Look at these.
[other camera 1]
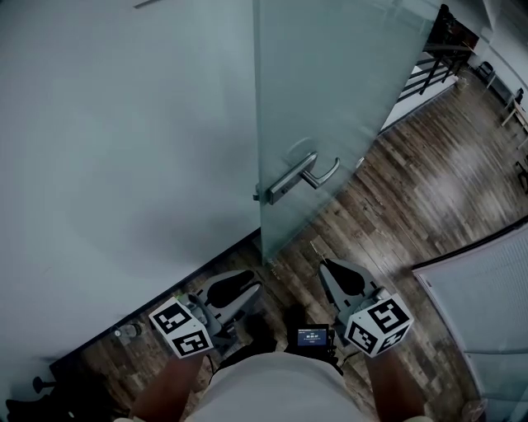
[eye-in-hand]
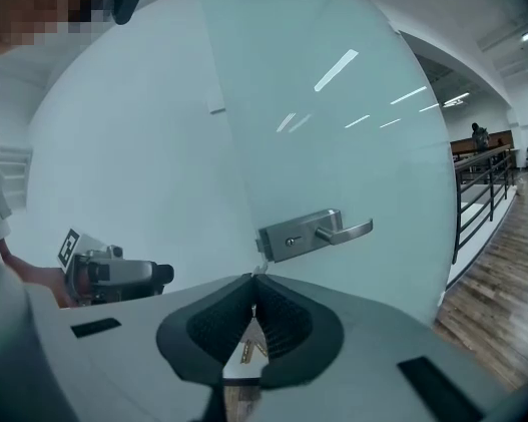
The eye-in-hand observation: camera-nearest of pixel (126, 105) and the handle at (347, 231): handle at (347, 231)
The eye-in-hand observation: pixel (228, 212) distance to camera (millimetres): 430
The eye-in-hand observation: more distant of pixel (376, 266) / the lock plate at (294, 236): pixel (376, 266)
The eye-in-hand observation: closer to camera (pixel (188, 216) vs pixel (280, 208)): pixel (280, 208)
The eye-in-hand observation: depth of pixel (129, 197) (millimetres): 376
